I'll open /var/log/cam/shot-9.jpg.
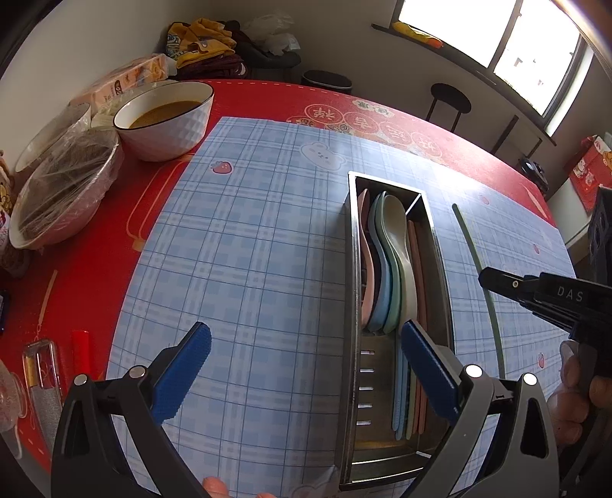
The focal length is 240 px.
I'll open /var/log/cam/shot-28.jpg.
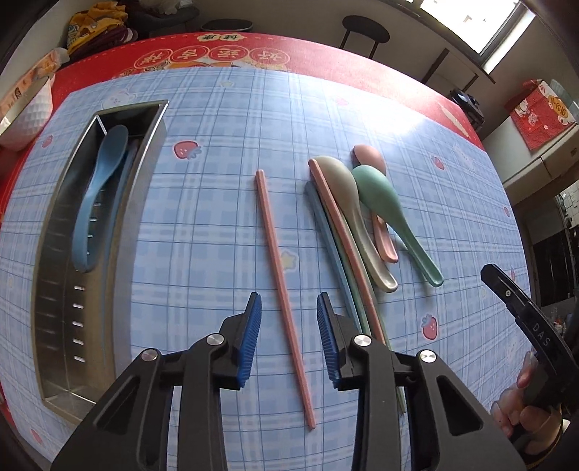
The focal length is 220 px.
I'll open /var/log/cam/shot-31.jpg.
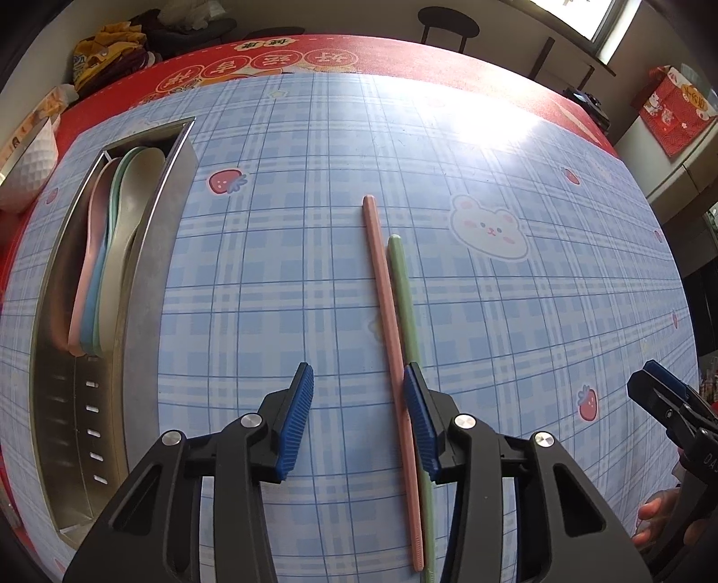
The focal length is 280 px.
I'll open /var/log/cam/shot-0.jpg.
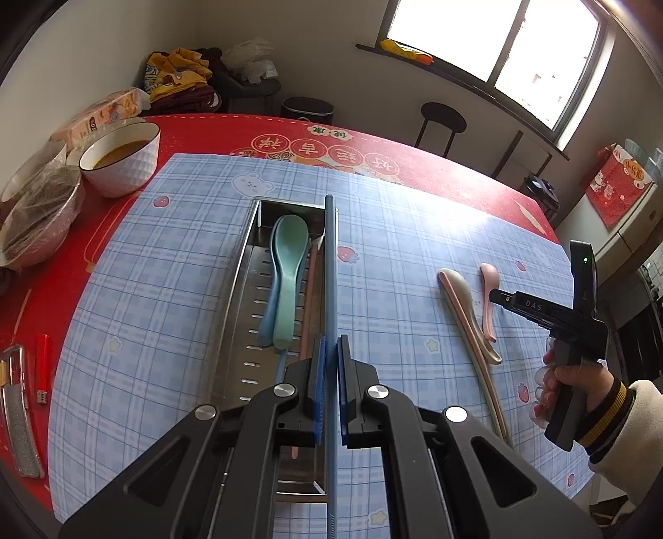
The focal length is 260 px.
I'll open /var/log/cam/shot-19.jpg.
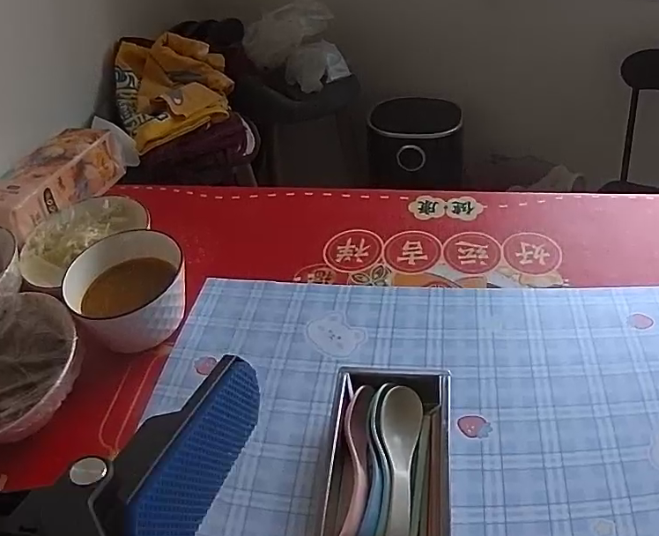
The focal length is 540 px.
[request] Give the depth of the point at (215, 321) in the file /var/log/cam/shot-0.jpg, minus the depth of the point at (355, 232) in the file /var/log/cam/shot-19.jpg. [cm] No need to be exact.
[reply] -48 centimetres
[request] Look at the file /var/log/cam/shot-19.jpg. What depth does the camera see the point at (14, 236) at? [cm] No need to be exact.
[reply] about 64 centimetres
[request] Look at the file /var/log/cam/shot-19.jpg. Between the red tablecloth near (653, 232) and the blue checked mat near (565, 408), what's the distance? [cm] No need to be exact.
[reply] about 32 centimetres
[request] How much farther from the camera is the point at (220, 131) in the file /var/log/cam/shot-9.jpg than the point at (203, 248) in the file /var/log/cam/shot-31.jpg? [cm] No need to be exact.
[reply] 16 centimetres
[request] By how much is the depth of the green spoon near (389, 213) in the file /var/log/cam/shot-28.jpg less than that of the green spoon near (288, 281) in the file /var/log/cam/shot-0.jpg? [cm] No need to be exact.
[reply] 4 centimetres
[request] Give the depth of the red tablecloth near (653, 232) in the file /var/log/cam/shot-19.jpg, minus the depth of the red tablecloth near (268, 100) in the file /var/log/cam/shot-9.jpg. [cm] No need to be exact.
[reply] 23 centimetres
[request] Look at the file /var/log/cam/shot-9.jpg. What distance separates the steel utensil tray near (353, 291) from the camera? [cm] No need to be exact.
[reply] about 17 centimetres
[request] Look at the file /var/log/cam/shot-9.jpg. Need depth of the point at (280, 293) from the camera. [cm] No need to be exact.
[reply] about 20 centimetres
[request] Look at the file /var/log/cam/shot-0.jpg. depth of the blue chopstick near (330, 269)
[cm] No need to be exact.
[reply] about 15 centimetres
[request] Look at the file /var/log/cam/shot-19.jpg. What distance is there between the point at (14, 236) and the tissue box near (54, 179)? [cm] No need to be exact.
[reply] about 14 centimetres
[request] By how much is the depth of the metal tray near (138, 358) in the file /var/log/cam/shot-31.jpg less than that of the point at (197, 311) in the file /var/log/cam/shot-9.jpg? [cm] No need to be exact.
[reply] 8 centimetres
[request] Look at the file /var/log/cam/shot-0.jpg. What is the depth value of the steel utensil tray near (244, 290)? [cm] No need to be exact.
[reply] about 25 centimetres
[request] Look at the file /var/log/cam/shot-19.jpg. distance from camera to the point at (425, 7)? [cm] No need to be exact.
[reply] about 123 centimetres
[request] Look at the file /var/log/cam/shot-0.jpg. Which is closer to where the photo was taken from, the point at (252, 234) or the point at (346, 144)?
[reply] the point at (252, 234)
